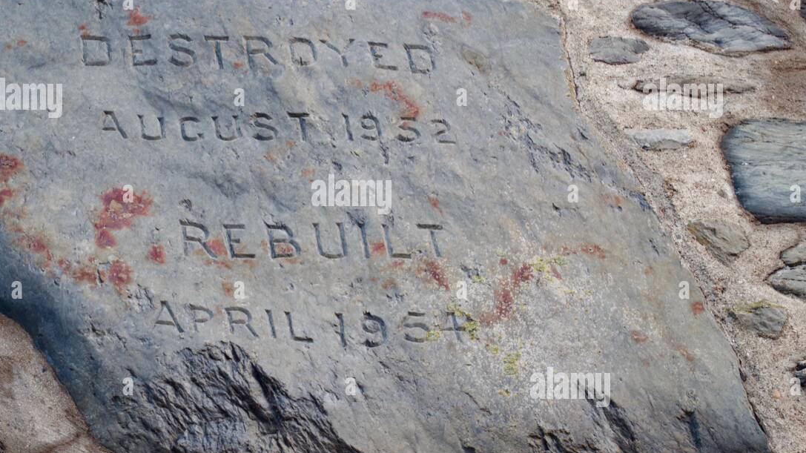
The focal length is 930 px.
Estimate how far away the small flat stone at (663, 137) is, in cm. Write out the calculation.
Edge pixels: (630, 139), (692, 137)
True size ≈ 18.6 cm
Size in pixels = √((692 - 630)² + (139 - 137)²) = 62 px
Distance = focal length × true size / size in pixels = 930 × 18.6 / 62 = 279.0 cm
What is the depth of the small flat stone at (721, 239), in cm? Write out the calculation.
Edge pixels: (695, 220), (736, 257)
True size ≈ 15.5 cm
Size in pixels = √((736 - 695)² + (257 - 220)²) = 55 px
Distance = focal length × true size / size in pixels = 930 × 15.5 / 55 = 262.1 cm
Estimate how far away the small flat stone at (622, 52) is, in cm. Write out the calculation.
Edge pixels: (588, 48), (647, 51)
True size ≈ 18.7 cm
Size in pixels = √((647 - 588)² + (51 - 48)²) = 59 px
Distance = focal length × true size / size in pixels = 930 × 18.7 / 59 = 294.8 cm
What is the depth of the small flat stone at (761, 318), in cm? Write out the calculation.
Edge pixels: (728, 310), (786, 326)
True size ≈ 16.0 cm
Size in pixels = √((786 - 728)² + (326 - 310)²) = 60 px
Distance = focal length × true size / size in pixels = 930 × 16.0 / 60 = 248.0 cm
